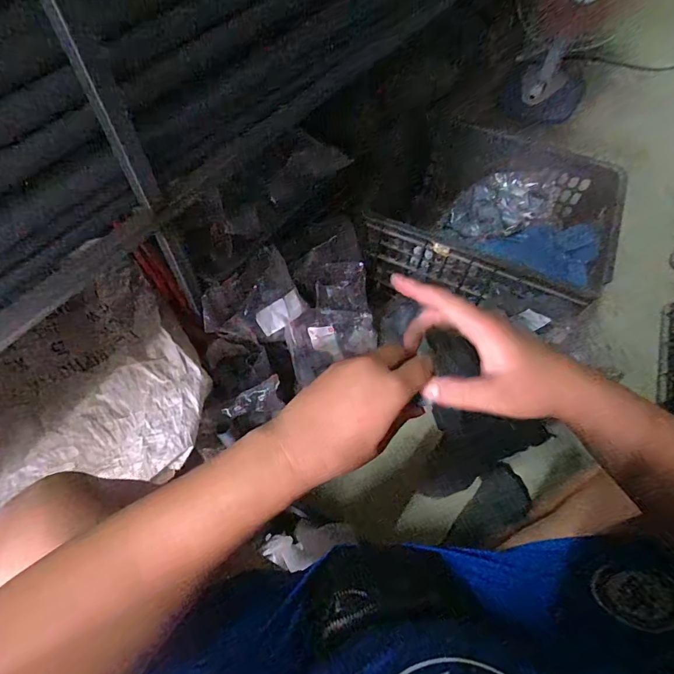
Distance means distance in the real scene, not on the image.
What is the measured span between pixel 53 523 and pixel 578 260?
2.878 ft

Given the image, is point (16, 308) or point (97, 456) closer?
point (16, 308)

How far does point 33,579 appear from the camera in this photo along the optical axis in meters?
0.248

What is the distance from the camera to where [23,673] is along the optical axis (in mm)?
222

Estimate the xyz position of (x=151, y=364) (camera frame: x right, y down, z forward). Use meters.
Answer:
(-0.304, 0.045, 0.692)

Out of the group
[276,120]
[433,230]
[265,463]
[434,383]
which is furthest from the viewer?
[433,230]

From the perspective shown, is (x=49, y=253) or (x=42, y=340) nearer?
(x=49, y=253)

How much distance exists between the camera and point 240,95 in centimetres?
66.8

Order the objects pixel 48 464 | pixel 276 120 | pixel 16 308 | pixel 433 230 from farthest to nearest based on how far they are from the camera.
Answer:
pixel 433 230
pixel 276 120
pixel 48 464
pixel 16 308

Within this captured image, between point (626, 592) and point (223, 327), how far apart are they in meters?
0.633

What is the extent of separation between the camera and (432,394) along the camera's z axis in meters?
0.331

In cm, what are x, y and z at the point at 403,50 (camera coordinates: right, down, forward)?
(13.2, -57.1, 83.8)

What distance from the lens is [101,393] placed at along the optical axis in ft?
2.192

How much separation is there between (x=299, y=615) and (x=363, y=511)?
33.6 cm

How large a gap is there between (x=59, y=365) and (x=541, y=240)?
97.8 cm

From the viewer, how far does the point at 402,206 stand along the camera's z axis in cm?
108.5

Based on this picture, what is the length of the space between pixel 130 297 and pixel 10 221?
35.5 cm

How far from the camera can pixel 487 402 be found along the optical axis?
317 mm

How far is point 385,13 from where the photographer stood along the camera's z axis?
0.753 meters

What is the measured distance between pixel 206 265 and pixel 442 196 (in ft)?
2.049

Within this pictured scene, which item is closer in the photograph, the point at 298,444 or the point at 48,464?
the point at 298,444

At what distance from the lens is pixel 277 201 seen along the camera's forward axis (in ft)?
2.547

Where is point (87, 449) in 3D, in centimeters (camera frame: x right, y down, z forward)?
(-36.8, 16.6, 62.1)
